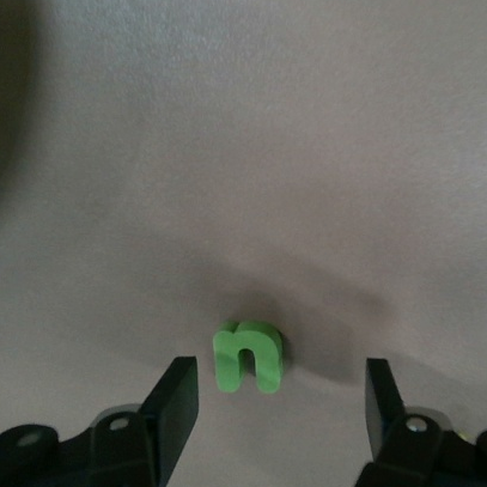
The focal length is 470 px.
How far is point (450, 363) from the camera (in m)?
0.163
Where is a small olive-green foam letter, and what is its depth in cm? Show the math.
Position in the image: (237, 336)
Endpoints: (214, 357), (282, 357)
Size in the image = 282 - 214 = 68 px
Real size ≈ 2.4 cm
Distance = focal length · real size / size in the image = 470 · 2.4 / 68 = 16.6 cm
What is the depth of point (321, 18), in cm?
14.5
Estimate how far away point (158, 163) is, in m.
0.158
